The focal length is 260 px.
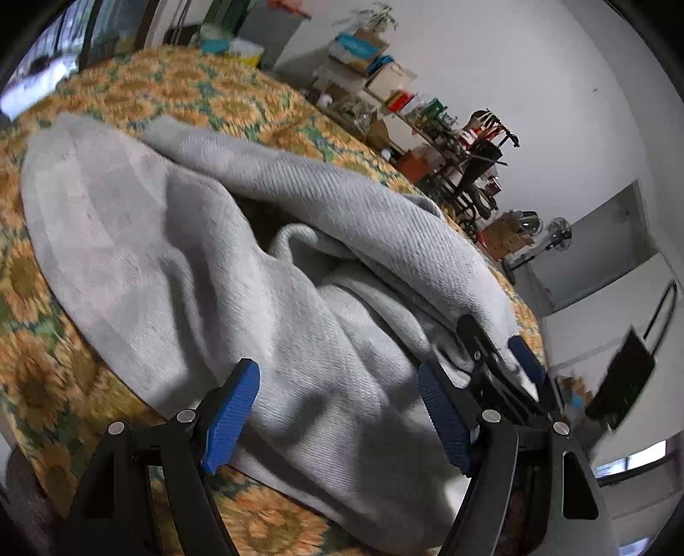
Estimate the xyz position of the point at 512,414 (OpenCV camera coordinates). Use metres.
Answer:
(0.105, 0.075, 0.126)

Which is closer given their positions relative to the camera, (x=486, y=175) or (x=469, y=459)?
(x=469, y=459)

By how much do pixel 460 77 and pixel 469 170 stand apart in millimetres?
881

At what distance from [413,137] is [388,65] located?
0.640 m

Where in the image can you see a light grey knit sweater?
(170, 265)

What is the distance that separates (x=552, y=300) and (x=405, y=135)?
3.106m

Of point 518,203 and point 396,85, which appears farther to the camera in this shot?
point 518,203

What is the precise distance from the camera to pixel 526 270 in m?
2.870

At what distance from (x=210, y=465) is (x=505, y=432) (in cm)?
8.6

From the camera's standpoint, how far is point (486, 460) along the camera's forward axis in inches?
2.06

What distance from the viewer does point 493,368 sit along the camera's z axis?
5.75 inches

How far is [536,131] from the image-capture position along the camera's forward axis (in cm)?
157.7

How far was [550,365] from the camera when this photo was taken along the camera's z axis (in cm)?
244.9

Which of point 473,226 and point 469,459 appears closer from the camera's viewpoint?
point 469,459

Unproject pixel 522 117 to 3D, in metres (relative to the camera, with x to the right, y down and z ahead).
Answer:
(1.585, -1.531, 1.538)

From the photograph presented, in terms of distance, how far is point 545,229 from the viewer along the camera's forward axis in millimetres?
2273

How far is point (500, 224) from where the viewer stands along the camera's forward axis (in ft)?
7.673

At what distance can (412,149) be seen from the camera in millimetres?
1836

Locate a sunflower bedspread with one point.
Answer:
[192,86]
